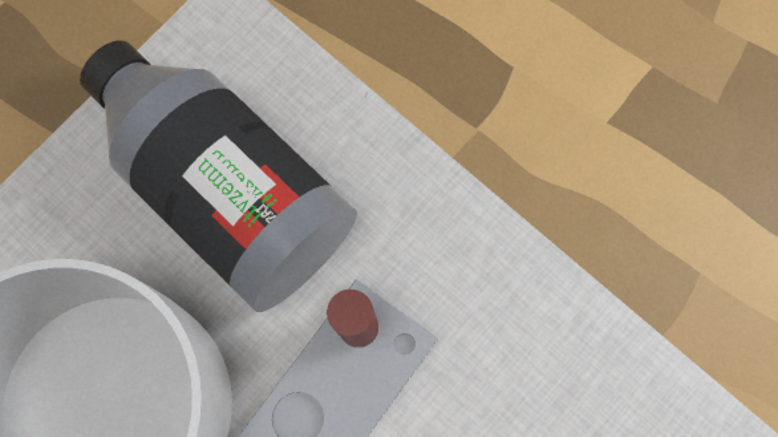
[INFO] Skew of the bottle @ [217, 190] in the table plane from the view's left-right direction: 44 deg
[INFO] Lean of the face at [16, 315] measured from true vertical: 3 deg
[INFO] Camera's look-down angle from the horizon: 76 deg
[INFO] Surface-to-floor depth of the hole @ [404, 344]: 0.4 cm
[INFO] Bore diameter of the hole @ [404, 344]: 1.0 cm
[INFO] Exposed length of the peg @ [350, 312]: 5.5 cm
